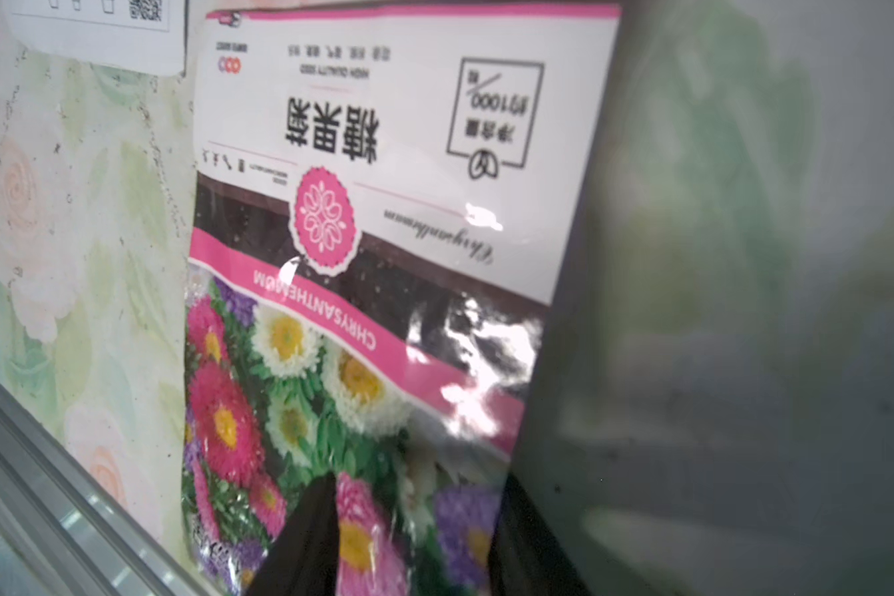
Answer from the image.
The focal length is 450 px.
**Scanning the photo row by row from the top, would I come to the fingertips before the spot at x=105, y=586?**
Yes

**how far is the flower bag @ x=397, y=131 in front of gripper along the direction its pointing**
3.0cm

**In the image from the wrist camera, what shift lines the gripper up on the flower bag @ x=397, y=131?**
Left: 0.2cm, then up: 6.4cm

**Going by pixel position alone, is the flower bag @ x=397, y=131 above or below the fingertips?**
Above

